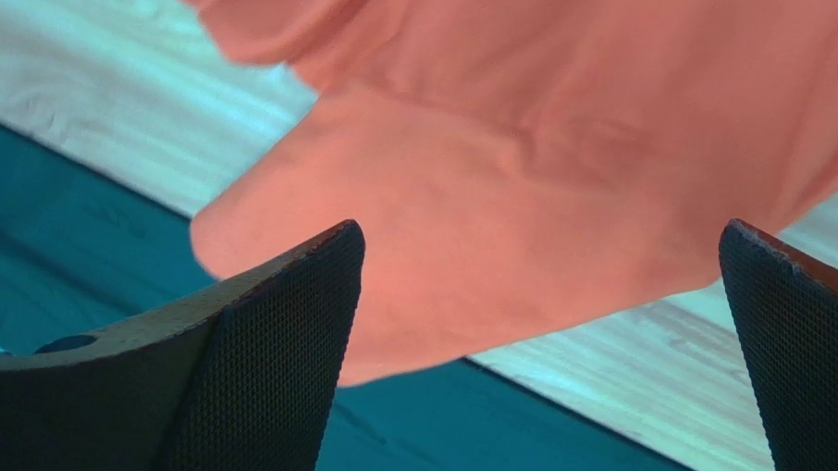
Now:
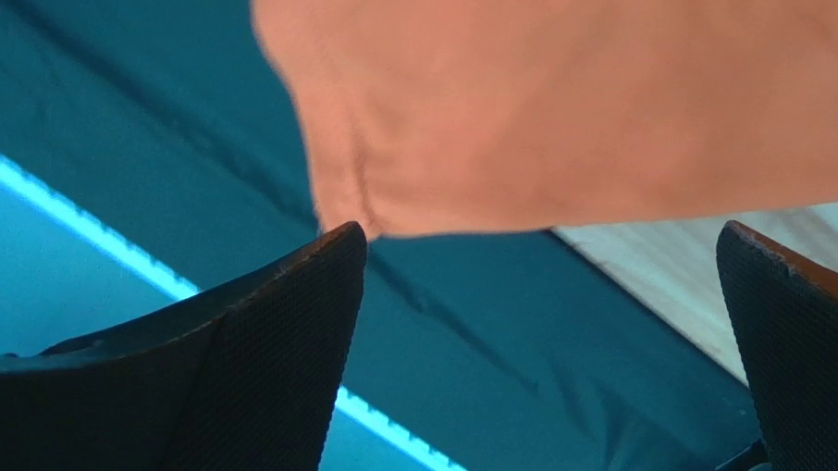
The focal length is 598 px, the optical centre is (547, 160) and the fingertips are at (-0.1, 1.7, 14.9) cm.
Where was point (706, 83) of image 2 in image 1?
[529, 225]
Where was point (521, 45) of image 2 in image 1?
[384, 228]
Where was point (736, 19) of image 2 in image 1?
[529, 175]
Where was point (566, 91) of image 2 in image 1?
[430, 252]
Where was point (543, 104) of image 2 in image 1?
[418, 264]
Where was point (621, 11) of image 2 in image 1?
[440, 190]
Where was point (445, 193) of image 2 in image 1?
[370, 346]
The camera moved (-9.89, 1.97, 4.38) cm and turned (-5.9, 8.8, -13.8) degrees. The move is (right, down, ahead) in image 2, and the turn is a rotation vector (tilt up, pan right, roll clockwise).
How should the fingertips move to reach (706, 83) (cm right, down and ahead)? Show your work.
In image 1: (529, 225)
Lens distortion: small
Without the rotation = (529, 225) rotated by (5.9, -8.8, 13.8) degrees = (429, 147)
Parallax in x = 429 - 706 = -277 px
Pixels from centre = 429 - 547 = -118 px
Depth = (focal length * move right - pixels from centre * move ahead) / parallax = (598 * (-9.89) - (-118) * 4.38) / (-277) = (-5914.22 - (-516.84)) / (-277) = -5397.38 / (-277) = 19.5 cm
Right of the camera = (x - centre x) * depth / focal length = (706 - 547) * 19.5 / 598 = 5.2 cm
Down from the camera = (y - centre y) * depth / focal length = (83 - 160) * 19.5 / 598 = -2.5 cm
From the fingertips = (right, down, depth) - fingertips = (5.2, -2.5, 19.5) - (-0.1, 1.7, 14.9) = (5.3, -4.2, 4.6) cm
Is that point where the fingertips would close? no
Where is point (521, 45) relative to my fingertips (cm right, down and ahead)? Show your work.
In image 1: (384, 228)
Lens distortion: small
Without the rotation = (384, 228) rotated by (5.9, -8.8, 13.8) degrees = (277, 114)
Parallax in x = 277 - 521 = -244 px
Pixels from centre = 277 - 547 = -270 px
Depth = (focal length * move right - pixels from centre * move ahead) / parallax = (598 * (-9.89) - (-270) * 4.38) / (-244) = (-5914.22 - (-1182.6)) / (-244) = -4731.62 / (-244) = 19.4 cm
Right of the camera = (x - centre x) * depth / focal length = (521 - 547) * 19.4 / 598 = -0.8 cm
Down from the camera = (y - centre y) * depth / focal length = (45 - 160) * 19.4 / 598 = -3.7 cm
From the fingertips = (right, down, depth) - fingertips = (-0.8, -3.7, 19.4) - (-0.1, 1.7, 14.9) = (-0.7, -5.4, 4.5) cm
Is that point where the fingertips would close? no
